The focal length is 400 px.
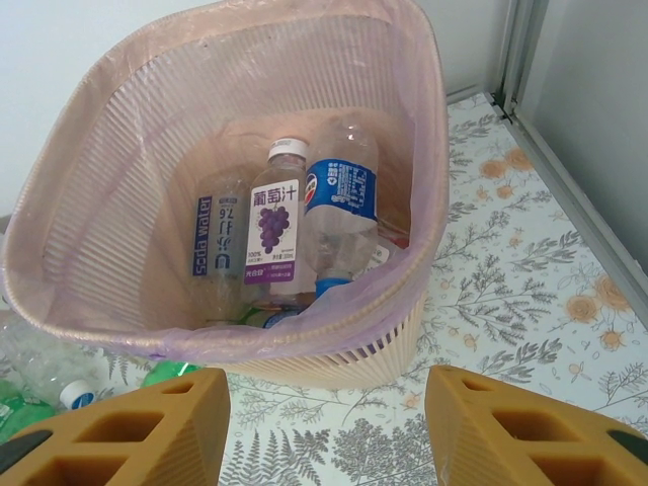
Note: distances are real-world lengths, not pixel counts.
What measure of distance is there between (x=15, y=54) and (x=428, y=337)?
1.789 feet

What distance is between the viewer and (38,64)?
44.2 centimetres

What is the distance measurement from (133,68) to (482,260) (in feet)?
1.31

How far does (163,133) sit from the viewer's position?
1.137ft

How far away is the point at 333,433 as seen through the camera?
0.42 metres

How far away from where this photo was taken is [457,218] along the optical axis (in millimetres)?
497

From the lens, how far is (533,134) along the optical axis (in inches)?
21.34

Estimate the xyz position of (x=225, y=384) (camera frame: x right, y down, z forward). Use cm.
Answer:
(-2.3, 3.3, 9.2)

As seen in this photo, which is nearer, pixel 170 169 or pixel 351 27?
pixel 351 27

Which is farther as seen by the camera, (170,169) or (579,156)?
(579,156)

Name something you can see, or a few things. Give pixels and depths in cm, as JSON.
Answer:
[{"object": "pink liner", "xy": [91, 172], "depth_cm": 29.4}, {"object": "grape-juice bottle", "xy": [273, 218], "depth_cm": 35.6}, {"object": "blue-wrapped bottle", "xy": [341, 197], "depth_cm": 30.9}, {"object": "soda bottle", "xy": [208, 238], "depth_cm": 36.2}]

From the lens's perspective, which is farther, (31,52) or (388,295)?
(31,52)

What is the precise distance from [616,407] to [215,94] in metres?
0.46

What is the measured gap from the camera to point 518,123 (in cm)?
55.8

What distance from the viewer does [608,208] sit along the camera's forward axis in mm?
589

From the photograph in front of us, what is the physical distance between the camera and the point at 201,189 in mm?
385

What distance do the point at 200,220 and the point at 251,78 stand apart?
134 millimetres

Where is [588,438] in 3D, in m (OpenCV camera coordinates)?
(0.041, 0.031, 0.061)
